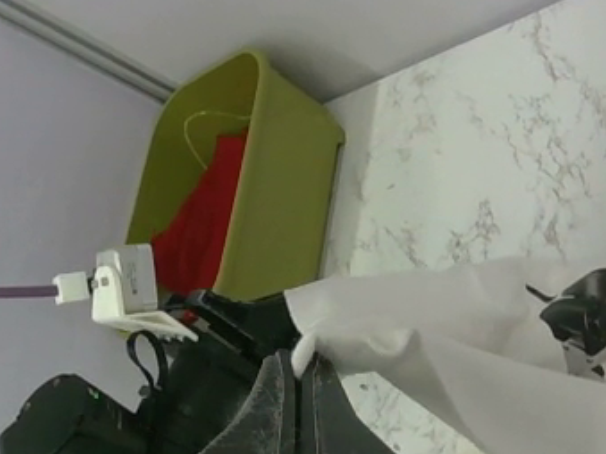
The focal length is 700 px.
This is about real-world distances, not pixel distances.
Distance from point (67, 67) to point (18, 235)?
Approximately 9.9 inches.
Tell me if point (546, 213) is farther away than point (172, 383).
Yes.
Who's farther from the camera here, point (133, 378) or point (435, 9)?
Point (133, 378).
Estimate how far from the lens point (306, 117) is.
Approximately 35.9 inches.
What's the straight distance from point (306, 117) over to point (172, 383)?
Approximately 21.5 inches.
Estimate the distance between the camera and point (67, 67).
Approximately 39.0 inches.
